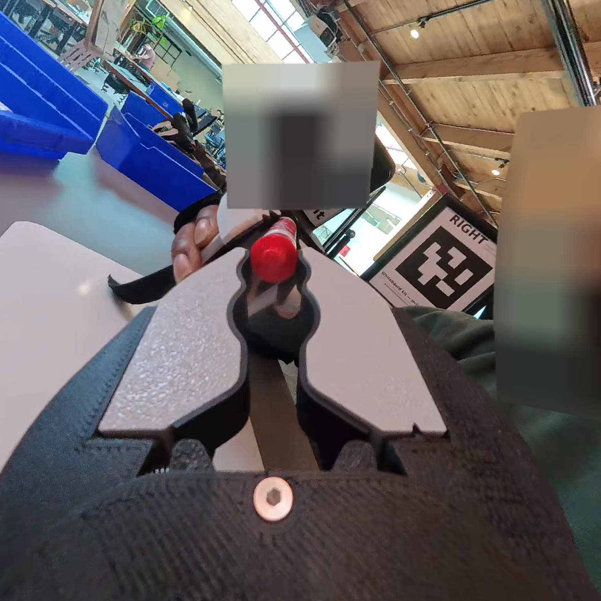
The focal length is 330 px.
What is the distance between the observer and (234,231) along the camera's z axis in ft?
0.462

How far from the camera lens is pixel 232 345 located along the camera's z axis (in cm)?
8.2

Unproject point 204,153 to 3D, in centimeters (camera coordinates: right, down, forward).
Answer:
(-30.5, -46.3, 96.6)

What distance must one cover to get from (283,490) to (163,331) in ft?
0.164

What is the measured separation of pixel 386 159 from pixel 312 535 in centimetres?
24.4

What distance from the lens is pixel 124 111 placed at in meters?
1.217

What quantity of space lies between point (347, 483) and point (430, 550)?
0.042 ft

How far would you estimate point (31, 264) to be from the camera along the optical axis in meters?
0.239

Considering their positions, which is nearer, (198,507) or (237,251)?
(198,507)

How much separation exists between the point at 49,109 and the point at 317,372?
1.779 feet

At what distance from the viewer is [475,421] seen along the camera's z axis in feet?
0.232

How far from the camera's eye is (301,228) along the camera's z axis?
0.775ft

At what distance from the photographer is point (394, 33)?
424.9 centimetres

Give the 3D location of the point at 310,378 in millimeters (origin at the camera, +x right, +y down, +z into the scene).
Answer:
(2, 17, 76)

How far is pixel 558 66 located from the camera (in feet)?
9.613

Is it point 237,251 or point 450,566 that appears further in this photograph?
point 237,251

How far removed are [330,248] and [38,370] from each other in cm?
88.2

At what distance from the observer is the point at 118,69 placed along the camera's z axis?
2.221m

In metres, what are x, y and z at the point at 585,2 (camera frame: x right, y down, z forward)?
(2.196, -2.330, 2.549)

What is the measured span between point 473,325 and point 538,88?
4.553m
